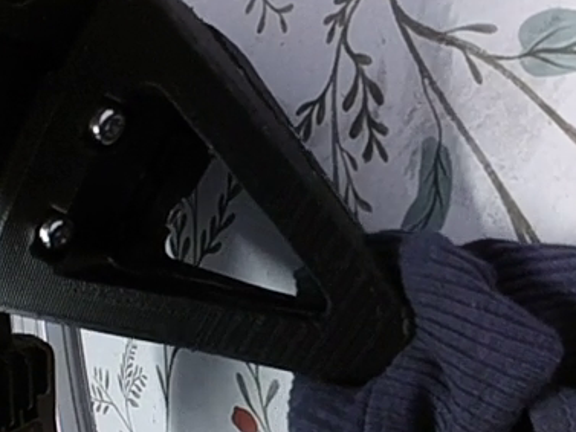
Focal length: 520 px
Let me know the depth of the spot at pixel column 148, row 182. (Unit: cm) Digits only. 10.5
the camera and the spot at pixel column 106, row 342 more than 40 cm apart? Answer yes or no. no
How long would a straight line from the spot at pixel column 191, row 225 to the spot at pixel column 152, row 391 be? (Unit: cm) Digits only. 5.9
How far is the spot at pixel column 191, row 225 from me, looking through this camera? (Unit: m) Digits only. 0.156
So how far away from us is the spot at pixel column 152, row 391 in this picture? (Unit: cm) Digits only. 16.5
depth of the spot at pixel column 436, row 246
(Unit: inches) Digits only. 3.3
